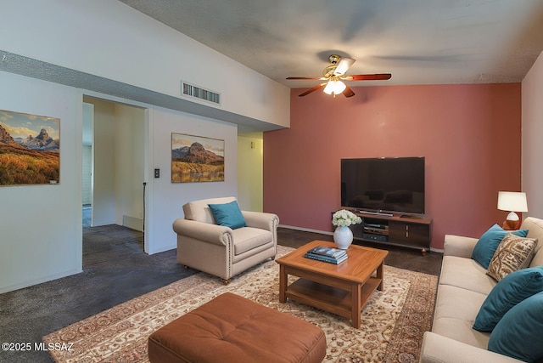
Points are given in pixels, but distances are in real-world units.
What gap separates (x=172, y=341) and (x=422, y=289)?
2568mm

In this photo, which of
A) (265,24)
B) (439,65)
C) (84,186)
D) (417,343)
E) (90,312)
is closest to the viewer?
(417,343)

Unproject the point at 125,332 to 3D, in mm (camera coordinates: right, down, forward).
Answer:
(-1118, 1161, 2010)

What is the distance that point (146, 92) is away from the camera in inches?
127

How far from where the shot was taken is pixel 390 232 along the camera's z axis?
13.8ft

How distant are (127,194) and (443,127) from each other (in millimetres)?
6226

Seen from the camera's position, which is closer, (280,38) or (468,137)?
(280,38)

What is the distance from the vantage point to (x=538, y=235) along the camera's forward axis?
1.87 m

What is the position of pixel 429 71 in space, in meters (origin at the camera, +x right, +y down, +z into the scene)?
(2.24, -1.55, 3.71)

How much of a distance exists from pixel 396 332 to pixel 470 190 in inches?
122

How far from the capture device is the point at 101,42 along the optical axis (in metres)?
2.70

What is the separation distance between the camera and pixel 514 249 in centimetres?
184

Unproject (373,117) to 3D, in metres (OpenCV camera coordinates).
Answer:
(1.86, -1.15, 4.75)

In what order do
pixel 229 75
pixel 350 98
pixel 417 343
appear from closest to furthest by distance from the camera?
pixel 417 343 < pixel 229 75 < pixel 350 98

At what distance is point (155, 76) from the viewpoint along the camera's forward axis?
125 inches

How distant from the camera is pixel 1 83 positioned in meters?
2.61

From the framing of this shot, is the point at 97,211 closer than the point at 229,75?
No

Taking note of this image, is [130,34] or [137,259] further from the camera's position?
[137,259]

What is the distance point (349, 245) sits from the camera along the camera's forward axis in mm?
2816

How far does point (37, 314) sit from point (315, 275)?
2.43 metres

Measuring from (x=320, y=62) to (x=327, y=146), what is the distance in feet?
6.06

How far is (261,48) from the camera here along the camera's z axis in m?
3.57

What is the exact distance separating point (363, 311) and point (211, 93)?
3383 mm
